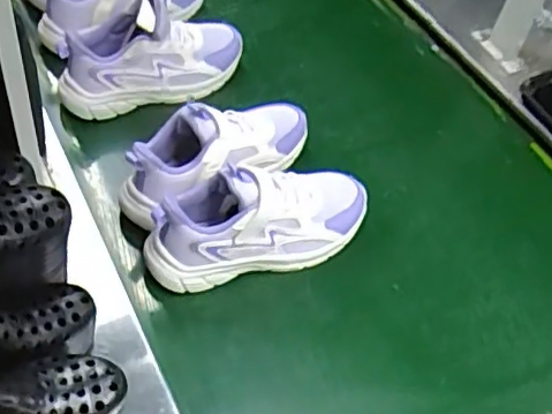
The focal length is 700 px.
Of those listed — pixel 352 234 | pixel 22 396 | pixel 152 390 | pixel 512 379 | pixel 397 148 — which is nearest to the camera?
pixel 22 396

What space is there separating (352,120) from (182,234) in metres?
0.343

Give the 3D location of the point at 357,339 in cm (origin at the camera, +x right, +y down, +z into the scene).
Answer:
(8.2, 13.9, 74.7)

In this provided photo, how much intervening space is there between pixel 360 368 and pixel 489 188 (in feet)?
1.019

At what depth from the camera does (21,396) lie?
20.53 inches

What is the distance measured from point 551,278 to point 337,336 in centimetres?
25.4

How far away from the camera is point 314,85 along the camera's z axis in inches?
38.63

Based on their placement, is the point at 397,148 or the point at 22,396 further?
the point at 397,148

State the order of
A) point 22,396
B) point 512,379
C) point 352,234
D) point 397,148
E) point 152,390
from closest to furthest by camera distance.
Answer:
1. point 22,396
2. point 152,390
3. point 512,379
4. point 352,234
5. point 397,148

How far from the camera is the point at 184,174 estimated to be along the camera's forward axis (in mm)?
769

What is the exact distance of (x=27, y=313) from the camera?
0.588 m

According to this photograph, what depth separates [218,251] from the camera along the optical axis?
2.395ft

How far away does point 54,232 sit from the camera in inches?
24.44

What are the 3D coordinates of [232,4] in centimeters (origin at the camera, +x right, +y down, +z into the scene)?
(-7.0, -30.3, 107.3)

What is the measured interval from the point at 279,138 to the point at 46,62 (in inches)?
14.72

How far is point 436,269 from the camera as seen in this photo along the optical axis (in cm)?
82.0

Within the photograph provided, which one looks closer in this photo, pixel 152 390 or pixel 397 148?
pixel 152 390

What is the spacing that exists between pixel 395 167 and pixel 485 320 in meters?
0.220

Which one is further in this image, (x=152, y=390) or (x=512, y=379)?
(x=512, y=379)

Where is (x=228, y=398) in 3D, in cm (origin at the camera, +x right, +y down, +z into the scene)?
(-4.8, 19.2, 69.0)

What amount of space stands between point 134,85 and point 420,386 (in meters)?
0.508

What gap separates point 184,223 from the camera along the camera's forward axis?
695 mm

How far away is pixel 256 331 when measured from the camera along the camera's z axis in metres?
0.732
